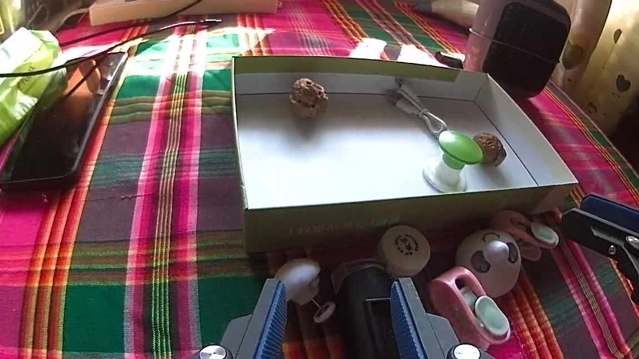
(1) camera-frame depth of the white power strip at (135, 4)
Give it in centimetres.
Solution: The depth is 32.2 centimetres.
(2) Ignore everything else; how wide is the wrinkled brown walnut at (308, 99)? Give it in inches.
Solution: Close to 1.0 inches.
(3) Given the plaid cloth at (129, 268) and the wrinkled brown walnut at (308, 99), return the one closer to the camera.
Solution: It looks like the plaid cloth is nearer.
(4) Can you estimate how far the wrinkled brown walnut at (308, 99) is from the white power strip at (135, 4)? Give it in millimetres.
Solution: Estimated: 305 millimetres.
